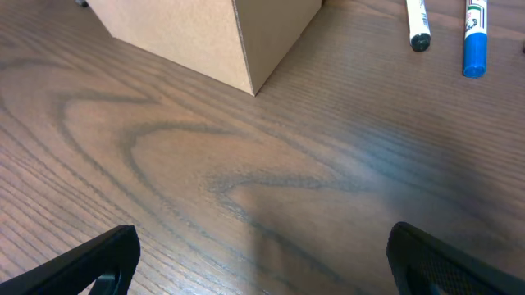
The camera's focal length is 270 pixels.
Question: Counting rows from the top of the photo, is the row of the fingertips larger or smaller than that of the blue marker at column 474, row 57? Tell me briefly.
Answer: The row number is larger for the fingertips.

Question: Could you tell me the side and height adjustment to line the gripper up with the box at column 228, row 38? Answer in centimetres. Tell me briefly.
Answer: Move 2.4 cm to the left and 6.3 cm up.

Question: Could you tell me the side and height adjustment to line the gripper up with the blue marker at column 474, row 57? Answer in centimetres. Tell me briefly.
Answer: Move 17.3 cm to the right and 4.8 cm up.

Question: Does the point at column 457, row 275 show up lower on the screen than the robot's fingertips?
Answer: Yes.

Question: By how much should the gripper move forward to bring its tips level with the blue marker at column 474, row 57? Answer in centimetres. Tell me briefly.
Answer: Something like 15.3 cm.

